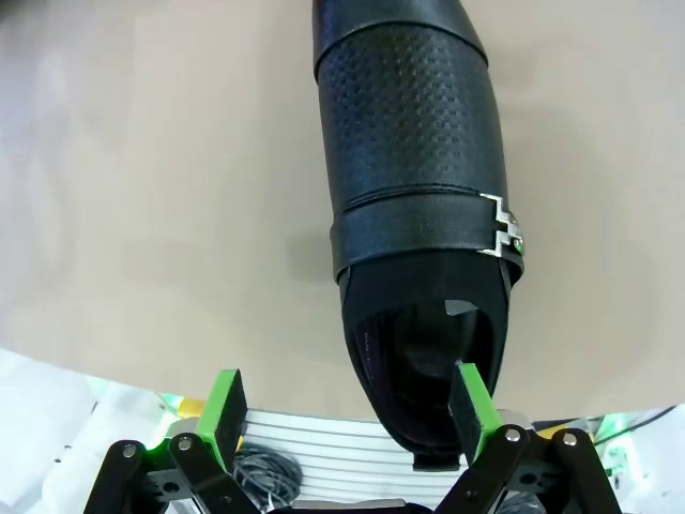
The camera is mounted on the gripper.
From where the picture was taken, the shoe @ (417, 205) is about 0.138m away.
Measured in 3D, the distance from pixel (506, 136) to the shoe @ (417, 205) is 0.097m.
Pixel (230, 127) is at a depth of 0.217m.
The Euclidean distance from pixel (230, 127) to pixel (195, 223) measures 0.071m.
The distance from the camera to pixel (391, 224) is 0.140m.
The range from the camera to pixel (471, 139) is 0.143m.
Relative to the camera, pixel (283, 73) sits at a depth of 0.199m.
